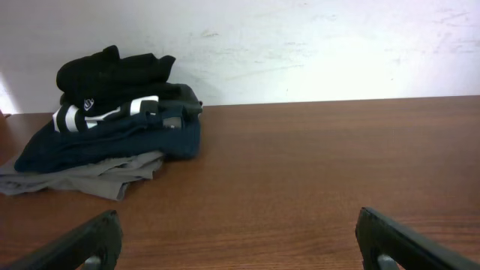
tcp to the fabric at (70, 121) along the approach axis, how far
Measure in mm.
276 mm

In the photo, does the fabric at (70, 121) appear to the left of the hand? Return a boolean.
true

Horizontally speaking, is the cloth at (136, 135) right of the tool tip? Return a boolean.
false

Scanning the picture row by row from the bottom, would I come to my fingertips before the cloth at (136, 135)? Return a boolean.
true

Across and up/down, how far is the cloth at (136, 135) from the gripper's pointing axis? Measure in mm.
165 mm left and 96 mm down

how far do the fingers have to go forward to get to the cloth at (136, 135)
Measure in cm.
27.2 cm

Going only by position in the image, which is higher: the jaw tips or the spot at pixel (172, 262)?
the jaw tips

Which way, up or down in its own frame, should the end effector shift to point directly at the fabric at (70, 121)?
down

